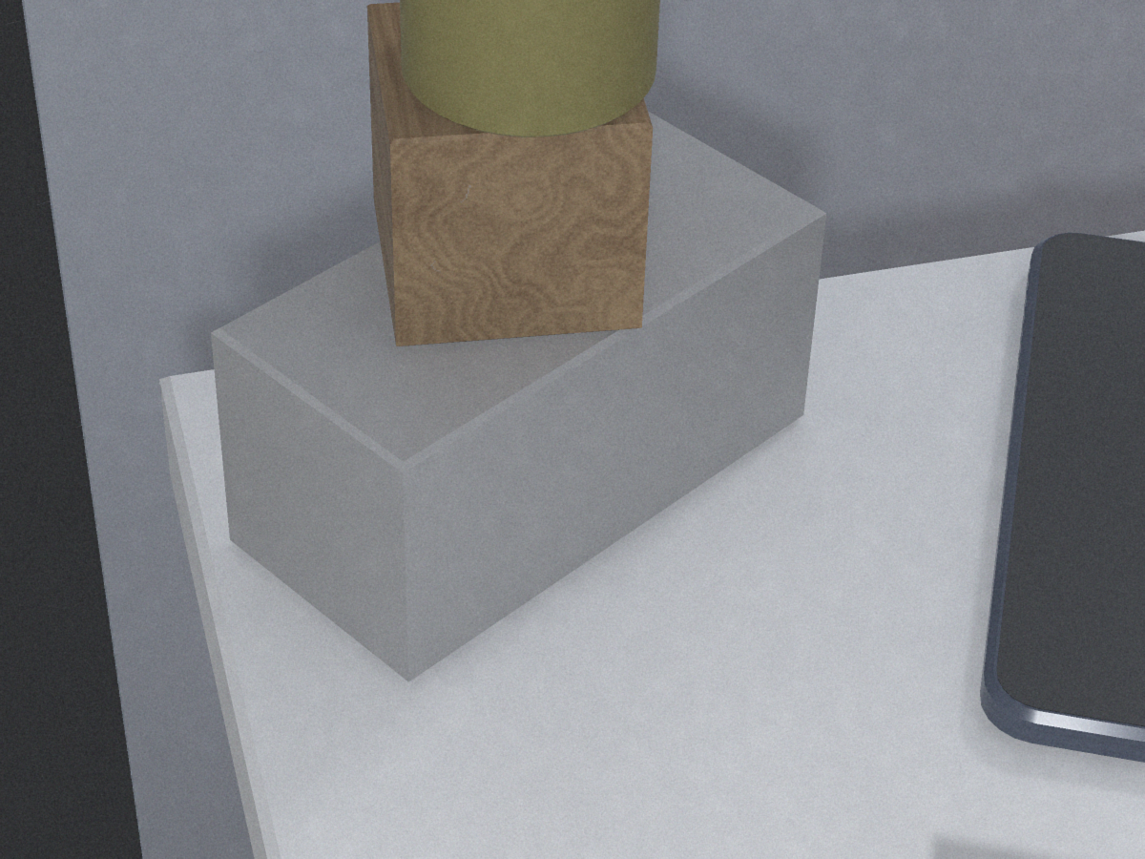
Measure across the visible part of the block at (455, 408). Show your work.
True size ≈ 11.9 cm
Opposite edges: (245, 551), (782, 188)
Apparent size = √((782 − 245)² + (551 − 188)²) = 648 px
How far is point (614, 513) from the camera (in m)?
0.448
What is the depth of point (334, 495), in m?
0.414
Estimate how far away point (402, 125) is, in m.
0.392
